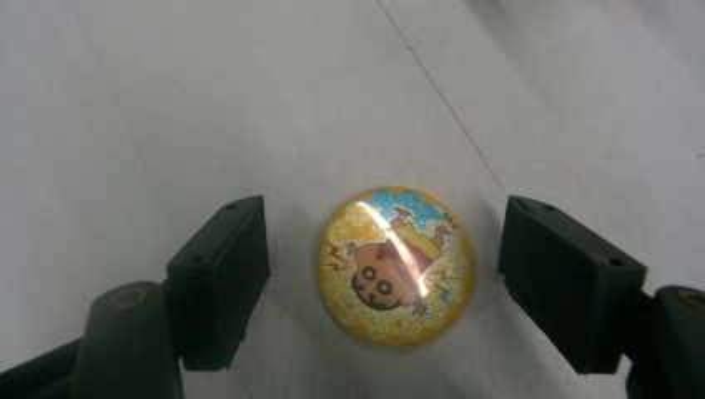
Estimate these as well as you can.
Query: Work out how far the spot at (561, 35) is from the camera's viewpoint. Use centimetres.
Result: Approx. 12.1 centimetres.
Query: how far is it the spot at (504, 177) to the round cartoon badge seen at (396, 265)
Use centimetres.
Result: Approx. 4.4 centimetres.
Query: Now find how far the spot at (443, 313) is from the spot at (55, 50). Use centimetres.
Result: Approx. 14.8 centimetres.
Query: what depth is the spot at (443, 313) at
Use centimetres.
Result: Approx. 9.8 centimetres.
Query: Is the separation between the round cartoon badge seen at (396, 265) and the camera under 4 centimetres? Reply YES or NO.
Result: NO.
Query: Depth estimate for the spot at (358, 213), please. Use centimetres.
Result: Approx. 10.3 centimetres.
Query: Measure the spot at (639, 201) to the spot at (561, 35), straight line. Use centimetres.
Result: Approx. 6.0 centimetres.
